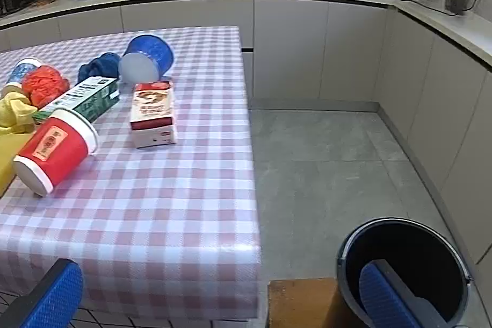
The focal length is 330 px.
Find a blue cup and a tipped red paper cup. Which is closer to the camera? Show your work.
Blue cup: at (146, 59), depth ≈ 44.9 cm
Tipped red paper cup: at (57, 145), depth ≈ 30.0 cm
Depths: 30.0 < 44.9
Answer: tipped red paper cup
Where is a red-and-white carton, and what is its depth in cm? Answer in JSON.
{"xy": [153, 113], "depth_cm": 35.8}
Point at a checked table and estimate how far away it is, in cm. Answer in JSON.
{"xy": [159, 221], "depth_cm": 27.9}
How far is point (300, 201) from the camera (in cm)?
146.2
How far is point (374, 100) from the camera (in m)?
2.007
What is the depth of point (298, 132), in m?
1.900
